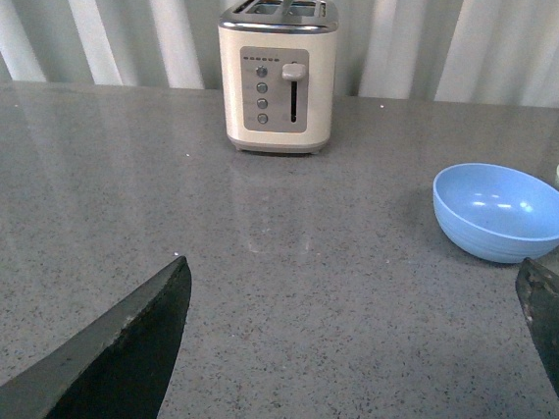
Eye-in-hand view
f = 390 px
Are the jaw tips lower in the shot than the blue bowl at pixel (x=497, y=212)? Yes.
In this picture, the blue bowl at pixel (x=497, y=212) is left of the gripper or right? Right.
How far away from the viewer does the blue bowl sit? 16.9 in.
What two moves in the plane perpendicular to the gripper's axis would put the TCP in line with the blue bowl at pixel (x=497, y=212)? Right 7.6 in / down 6.6 in.
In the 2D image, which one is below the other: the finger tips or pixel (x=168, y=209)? The finger tips.
